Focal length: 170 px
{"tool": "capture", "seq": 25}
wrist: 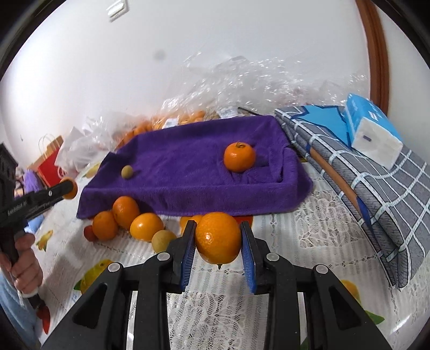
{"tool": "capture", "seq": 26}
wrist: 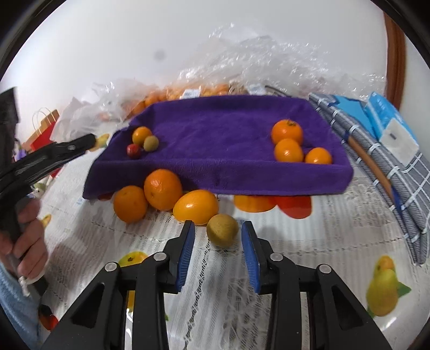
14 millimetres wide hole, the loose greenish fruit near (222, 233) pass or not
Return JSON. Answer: {"answer": false}
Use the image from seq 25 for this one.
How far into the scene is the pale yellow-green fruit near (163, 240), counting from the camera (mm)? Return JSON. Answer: {"answer_mm": 146}
